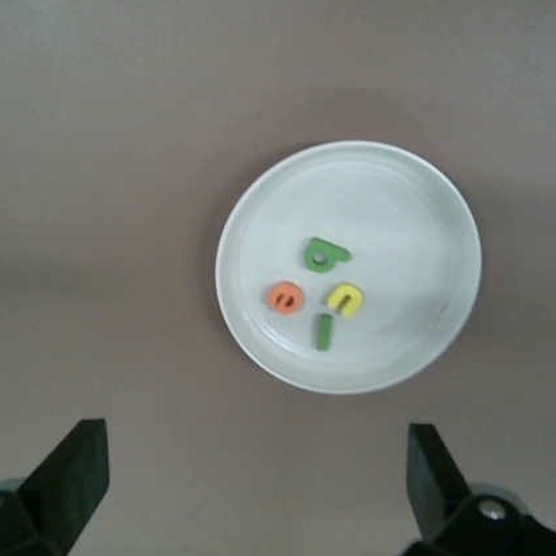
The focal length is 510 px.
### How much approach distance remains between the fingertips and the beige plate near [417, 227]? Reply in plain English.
23.5 centimetres forward.

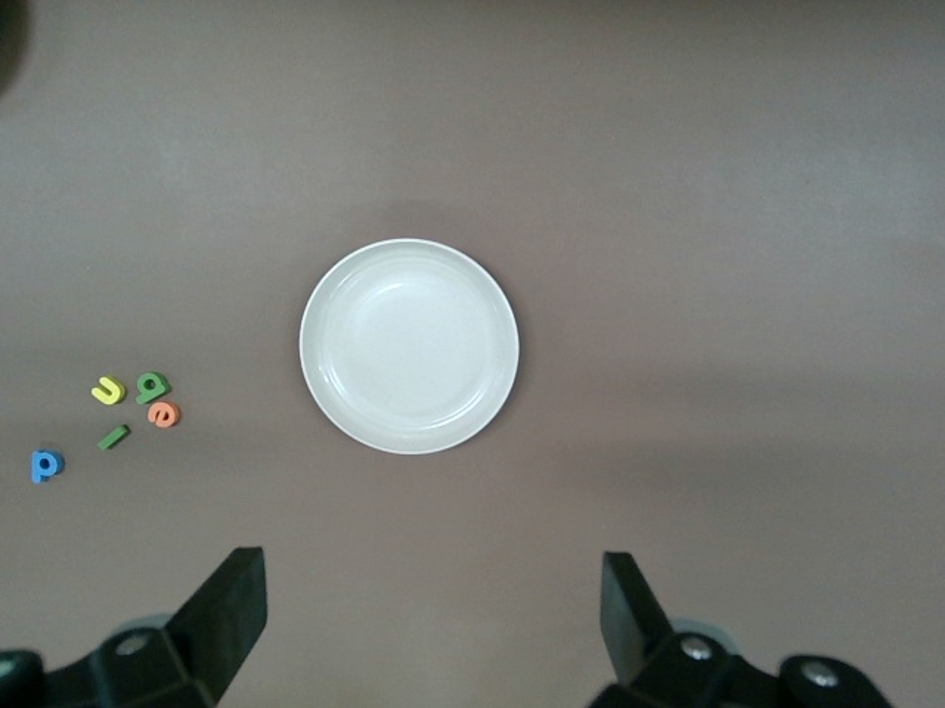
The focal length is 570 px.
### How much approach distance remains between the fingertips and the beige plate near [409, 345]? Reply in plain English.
38.1 centimetres forward.

